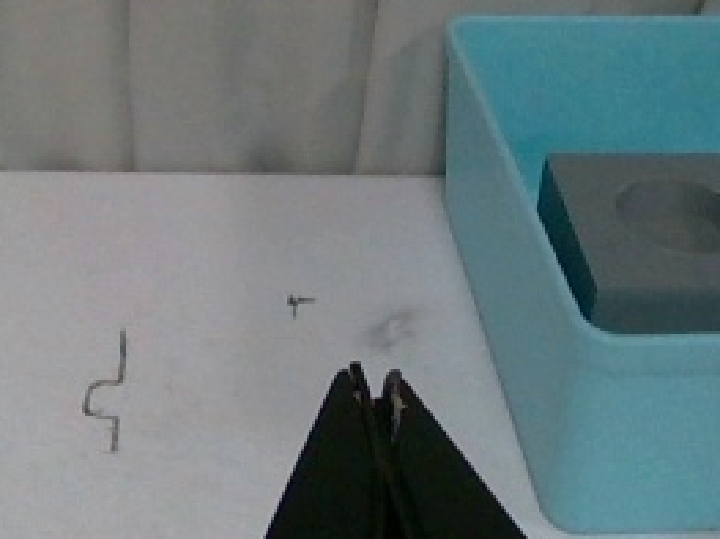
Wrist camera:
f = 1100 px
Which of point column 67, row 515 and point column 340, row 242 is at the greater distance from the camera?
Point column 340, row 242.
Estimate the distance that separates point column 165, row 80 and point column 149, row 9.
About 44 mm.
Looking at this photo, what's the depth of point column 491, row 340?
About 485 mm.
What is the direct line distance between point column 67, row 515 and point column 203, row 99?
About 236 mm.
How far away does point column 165, row 80 sit from the point where this was shot?
About 547 mm.
